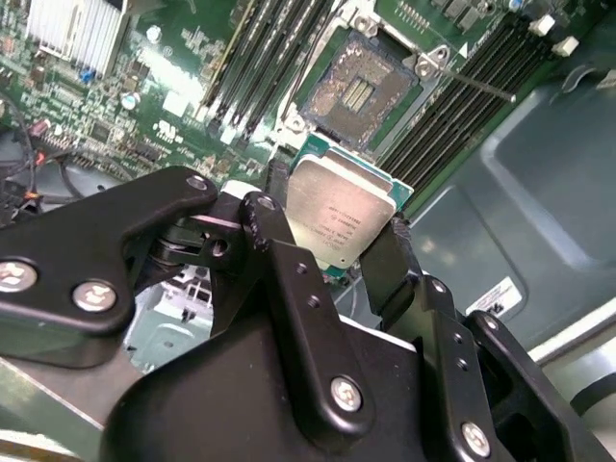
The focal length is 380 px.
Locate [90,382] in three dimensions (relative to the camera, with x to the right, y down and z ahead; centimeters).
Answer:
(-3.4, 2.4, 5.9)

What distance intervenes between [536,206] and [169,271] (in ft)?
0.619

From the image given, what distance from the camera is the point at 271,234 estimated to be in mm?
98

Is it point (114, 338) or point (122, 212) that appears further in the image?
point (122, 212)

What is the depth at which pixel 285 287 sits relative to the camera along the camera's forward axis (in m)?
0.078

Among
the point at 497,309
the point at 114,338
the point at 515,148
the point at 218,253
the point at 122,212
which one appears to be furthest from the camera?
the point at 515,148

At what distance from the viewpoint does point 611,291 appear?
14.4 cm

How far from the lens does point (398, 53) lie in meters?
0.224

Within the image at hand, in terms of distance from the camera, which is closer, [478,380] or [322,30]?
[478,380]

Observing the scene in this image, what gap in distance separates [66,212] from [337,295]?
0.282 metres

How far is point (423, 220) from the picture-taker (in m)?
0.281

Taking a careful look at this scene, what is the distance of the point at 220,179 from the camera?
0.276 m

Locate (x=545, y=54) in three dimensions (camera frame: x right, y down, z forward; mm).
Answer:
(139, -102, 220)

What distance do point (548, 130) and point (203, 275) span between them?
0.274 metres

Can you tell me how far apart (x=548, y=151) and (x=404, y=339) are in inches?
6.70

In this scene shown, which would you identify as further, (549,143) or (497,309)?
(549,143)

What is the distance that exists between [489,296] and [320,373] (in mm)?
164

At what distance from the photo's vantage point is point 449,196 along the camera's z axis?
267mm

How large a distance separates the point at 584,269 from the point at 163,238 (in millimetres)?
169

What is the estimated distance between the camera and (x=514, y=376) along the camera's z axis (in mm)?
98

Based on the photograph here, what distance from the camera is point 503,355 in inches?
4.04

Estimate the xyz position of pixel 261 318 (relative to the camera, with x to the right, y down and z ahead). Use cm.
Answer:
(-0.9, 1.8, 7.9)

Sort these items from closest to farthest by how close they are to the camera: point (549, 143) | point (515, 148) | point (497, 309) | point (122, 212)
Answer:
1. point (122, 212)
2. point (497, 309)
3. point (549, 143)
4. point (515, 148)
